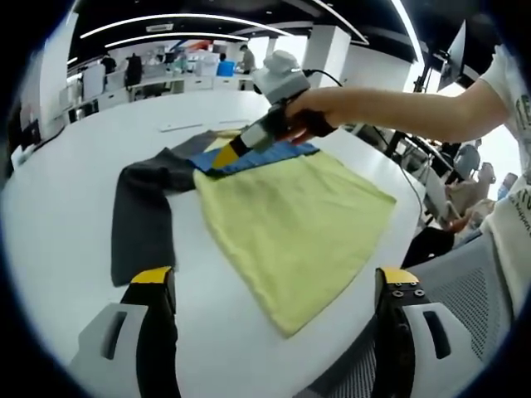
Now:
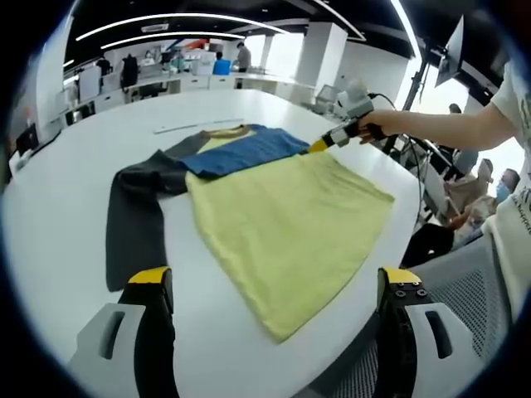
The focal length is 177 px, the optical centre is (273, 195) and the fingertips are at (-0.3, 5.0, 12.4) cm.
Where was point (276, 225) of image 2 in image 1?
[283, 223]
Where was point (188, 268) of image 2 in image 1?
[197, 263]
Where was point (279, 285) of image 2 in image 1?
[287, 280]
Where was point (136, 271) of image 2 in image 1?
[139, 270]
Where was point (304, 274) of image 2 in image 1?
[311, 270]
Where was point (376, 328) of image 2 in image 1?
[374, 328]
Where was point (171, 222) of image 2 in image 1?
[179, 218]
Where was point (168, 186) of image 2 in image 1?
[176, 182]
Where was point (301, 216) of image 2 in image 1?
[307, 215]
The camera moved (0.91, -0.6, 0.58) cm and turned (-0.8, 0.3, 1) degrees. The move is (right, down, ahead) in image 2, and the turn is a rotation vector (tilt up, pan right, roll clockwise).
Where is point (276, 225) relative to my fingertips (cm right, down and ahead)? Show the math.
In image 1: (283, 223)
Lens distortion: small
With the camera's turn undone = (283, 223) rotated by (0.8, -0.3, -1) degrees = (283, 220)
Parallax in x = 283 - 276 = 7 px, too small to triangulate
Estimated depth ≈ 23.5 cm
Right of the camera ≈ 0.5 cm
Down from the camera ≈ 4.1 cm
Offset = (right, down, depth) - fingertips = (0.5, 4.1, 23.5) - (-0.3, 5.0, 12.4) = (0.8, -0.9, 11.1) cm
Would closing now pinch that exact spot? no
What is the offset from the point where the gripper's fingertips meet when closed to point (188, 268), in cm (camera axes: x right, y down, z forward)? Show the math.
In image 1: (197, 263)
Lens distortion: too large to triangulate
Estimated depth ≈ 16.4 cm
Right of the camera ≈ -9.2 cm
Down from the camera ≈ 7.9 cm
Offset = (right, down, depth) - fingertips = (-9.2, 7.9, 16.4) - (-0.3, 5.0, 12.4) = (-8.9, 2.9, 4.0) cm
Would closing now pinch that exact spot? no
